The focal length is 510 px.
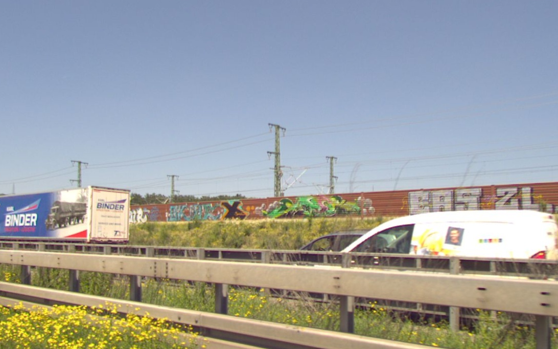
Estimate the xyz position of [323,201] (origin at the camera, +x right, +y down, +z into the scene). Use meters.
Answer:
(3.77, 2.32, 44.29)

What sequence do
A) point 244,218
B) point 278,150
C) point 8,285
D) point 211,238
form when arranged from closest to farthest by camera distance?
point 8,285 → point 211,238 → point 244,218 → point 278,150

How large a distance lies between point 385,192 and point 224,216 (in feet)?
58.4

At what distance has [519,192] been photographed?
34883 millimetres

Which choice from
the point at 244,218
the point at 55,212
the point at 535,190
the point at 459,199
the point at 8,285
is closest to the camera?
the point at 8,285

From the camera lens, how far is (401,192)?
40.0m

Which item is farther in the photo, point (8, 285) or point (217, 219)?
point (217, 219)

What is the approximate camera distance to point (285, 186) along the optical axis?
62358 mm

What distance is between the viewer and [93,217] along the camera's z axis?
86.5 ft

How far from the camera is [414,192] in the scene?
3940 centimetres

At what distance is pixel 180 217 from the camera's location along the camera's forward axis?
2193 inches

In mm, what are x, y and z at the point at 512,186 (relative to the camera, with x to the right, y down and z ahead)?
(15509, 796, 35221)

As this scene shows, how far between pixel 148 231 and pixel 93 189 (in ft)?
11.8

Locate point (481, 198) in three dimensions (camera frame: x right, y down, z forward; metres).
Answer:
(13.97, 1.70, 36.33)

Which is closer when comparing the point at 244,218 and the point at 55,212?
the point at 55,212

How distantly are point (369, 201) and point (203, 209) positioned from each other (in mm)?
19472

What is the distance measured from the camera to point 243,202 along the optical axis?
50.0 m

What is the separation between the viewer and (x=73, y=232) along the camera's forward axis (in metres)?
27.4

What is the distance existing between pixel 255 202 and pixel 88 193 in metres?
23.6

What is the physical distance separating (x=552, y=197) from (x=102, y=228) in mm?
27744

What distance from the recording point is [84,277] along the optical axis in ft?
25.1

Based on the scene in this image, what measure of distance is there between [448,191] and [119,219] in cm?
2376

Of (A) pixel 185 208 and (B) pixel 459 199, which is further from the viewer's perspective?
(A) pixel 185 208
